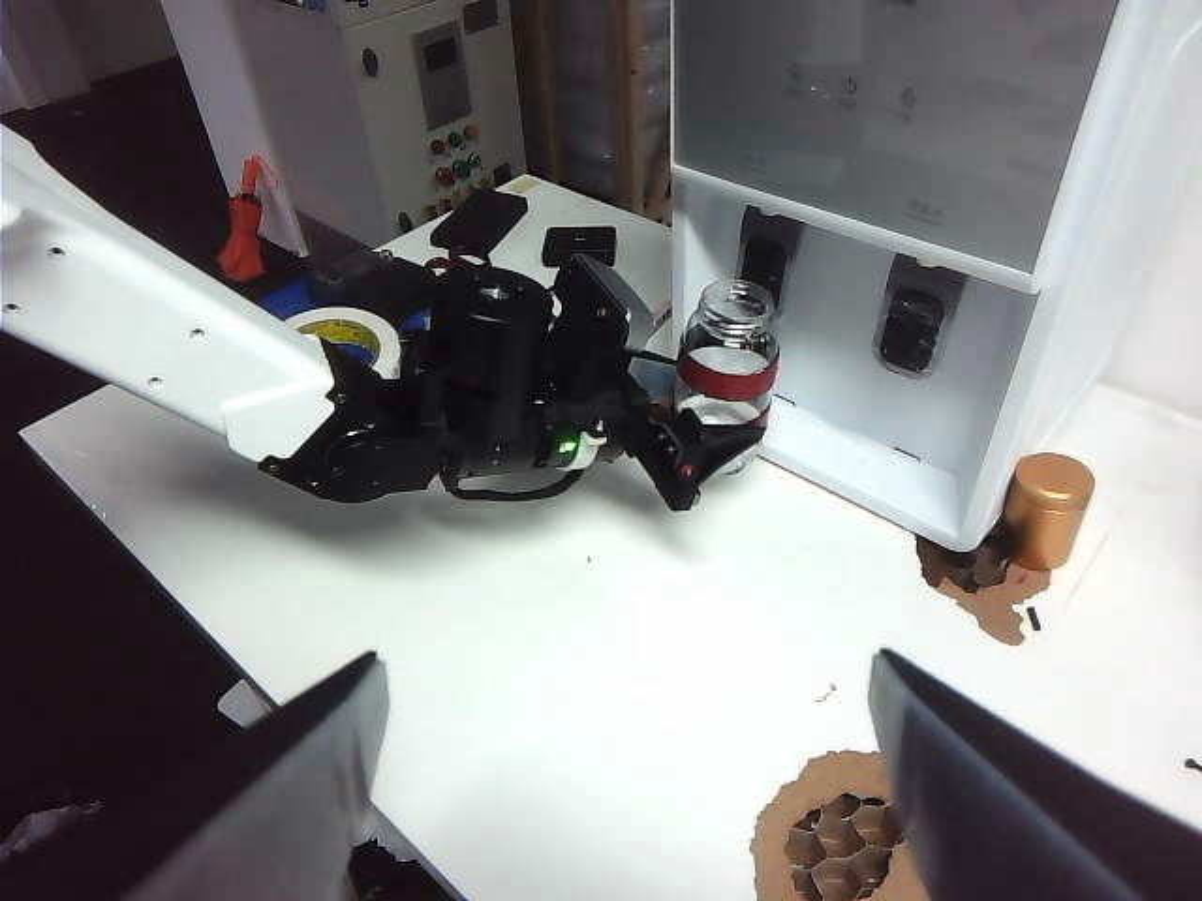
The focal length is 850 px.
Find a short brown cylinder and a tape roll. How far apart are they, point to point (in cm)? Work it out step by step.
Short brown cylinder: at (1048, 496), depth ≈ 53.0 cm
Tape roll: at (361, 333), depth ≈ 73.6 cm
Difference in the image plane ≈ 50.2 cm
Depth difference = 73.6 - 53.0 = 20.6 cm
Total distance = √(difference in the image plane² + depth difference²) = √(50.2² + 20.6²) = 54.3 cm
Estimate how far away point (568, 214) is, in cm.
95.9
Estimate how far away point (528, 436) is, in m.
0.490
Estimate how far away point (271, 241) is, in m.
2.398
